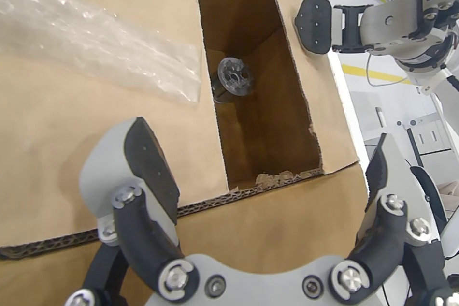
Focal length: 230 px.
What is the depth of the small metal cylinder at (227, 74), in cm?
31.8
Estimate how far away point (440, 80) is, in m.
0.266
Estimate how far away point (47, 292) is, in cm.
8.7
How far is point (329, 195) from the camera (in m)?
0.220
